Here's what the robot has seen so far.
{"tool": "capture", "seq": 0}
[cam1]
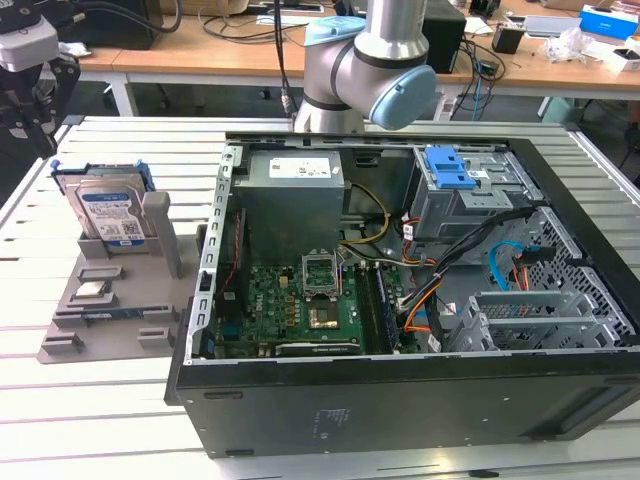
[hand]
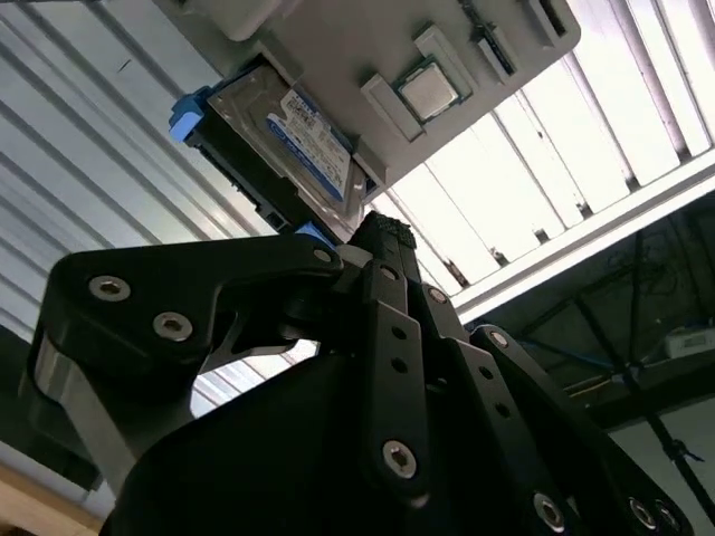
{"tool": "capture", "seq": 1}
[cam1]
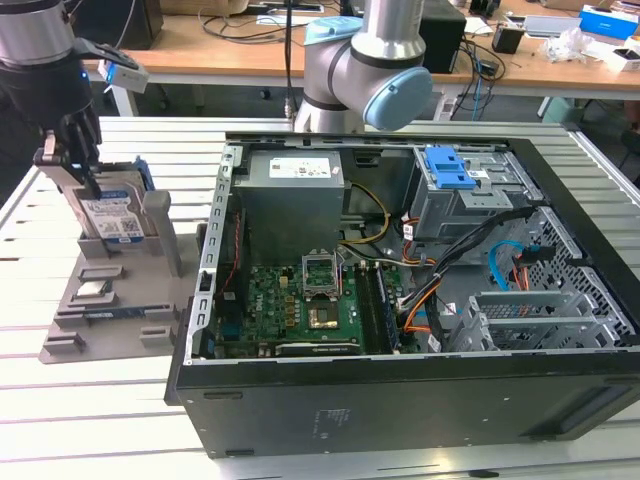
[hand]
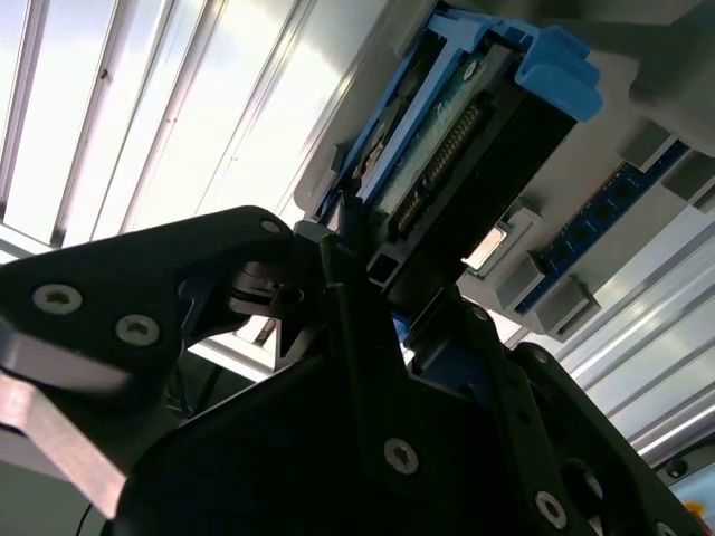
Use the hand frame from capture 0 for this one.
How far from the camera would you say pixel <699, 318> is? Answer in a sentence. Pixel <699, 318> sits about 139.4 centimetres away.
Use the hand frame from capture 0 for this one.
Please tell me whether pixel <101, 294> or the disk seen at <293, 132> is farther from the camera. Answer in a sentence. The more distant is the disk seen at <293, 132>.
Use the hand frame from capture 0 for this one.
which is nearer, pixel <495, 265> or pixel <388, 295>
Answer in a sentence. Pixel <388, 295> is the nearer one.
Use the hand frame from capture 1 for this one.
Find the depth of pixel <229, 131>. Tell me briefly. Roughly 26.2 centimetres.
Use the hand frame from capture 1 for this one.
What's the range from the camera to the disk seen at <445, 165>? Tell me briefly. 10.7 centimetres.
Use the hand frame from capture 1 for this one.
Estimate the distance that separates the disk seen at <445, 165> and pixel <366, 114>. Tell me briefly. ~15.0 centimetres
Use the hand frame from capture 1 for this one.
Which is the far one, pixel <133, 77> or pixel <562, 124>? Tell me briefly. Farther: pixel <133, 77>
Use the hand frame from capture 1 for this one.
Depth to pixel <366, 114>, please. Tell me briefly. Roughly 24.4 centimetres.
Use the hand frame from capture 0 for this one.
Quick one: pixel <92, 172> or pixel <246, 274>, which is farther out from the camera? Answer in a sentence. That's pixel <92, 172>.
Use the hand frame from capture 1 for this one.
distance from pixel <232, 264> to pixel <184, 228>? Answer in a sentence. It comes to 1.3 centimetres.
